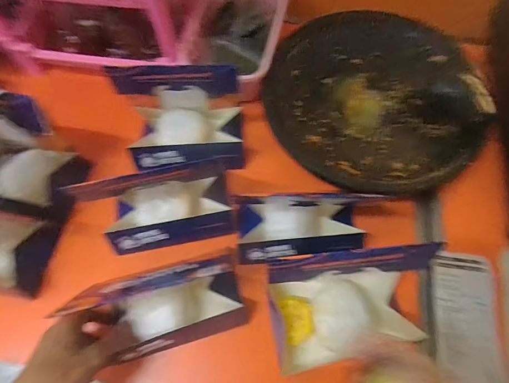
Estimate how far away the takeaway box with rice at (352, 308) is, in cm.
41.0
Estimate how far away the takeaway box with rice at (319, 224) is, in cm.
45.7
